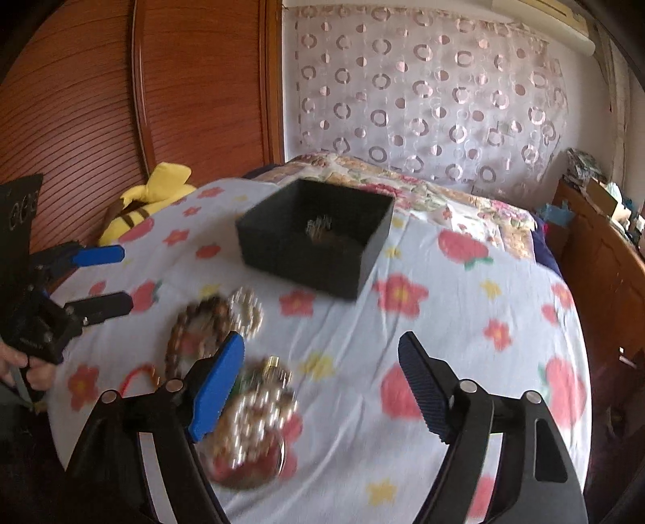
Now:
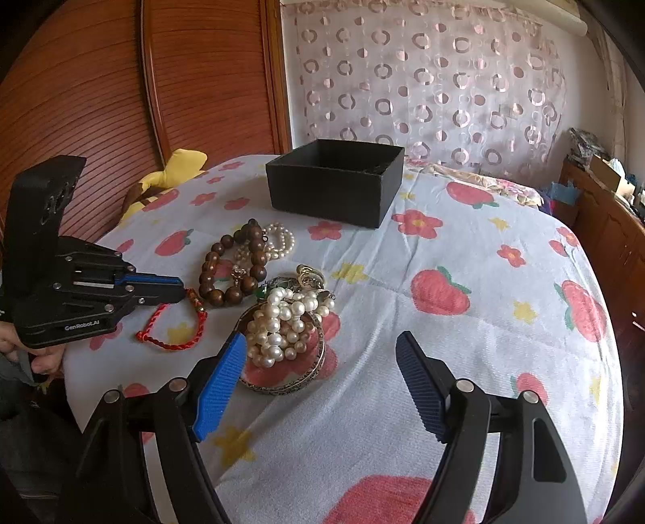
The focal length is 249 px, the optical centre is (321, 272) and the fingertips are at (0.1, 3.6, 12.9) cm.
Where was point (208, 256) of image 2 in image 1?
[174, 331]
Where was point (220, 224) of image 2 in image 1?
[190, 279]
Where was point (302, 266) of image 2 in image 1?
[267, 357]
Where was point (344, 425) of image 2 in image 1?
[300, 520]
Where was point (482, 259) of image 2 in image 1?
[465, 344]
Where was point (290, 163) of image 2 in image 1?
[263, 224]
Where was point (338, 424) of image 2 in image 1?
[295, 519]
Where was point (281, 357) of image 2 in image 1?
[243, 460]
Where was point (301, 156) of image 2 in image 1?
[277, 203]
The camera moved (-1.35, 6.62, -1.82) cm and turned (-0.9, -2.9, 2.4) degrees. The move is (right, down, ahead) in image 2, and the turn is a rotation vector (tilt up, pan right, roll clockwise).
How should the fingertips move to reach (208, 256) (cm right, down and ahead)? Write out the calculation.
In image 1: (174, 331)
Lens distortion: too large to triangulate
Depth ≈ 20.6 cm
Right of the camera ≈ -10.1 cm
Down from the camera ≈ -1.3 cm
From the fingertips = (right, down, depth) - fingertips = (-10.1, -1.3, 20.6) - (0.1, 3.6, 12.9) = (-10.2, -4.9, 7.7) cm
Between the fingers? no
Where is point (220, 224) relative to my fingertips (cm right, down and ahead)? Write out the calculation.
In image 1: (190, 279)
Lens distortion: too large to triangulate
Depth ≈ 27.1 cm
Right of the camera ≈ -11.8 cm
Down from the camera ≈ -5.6 cm
From the fingertips = (right, down, depth) - fingertips = (-11.8, -5.6, 27.1) - (0.1, 3.6, 12.9) = (-11.9, -9.2, 14.2) cm
Between the fingers? no
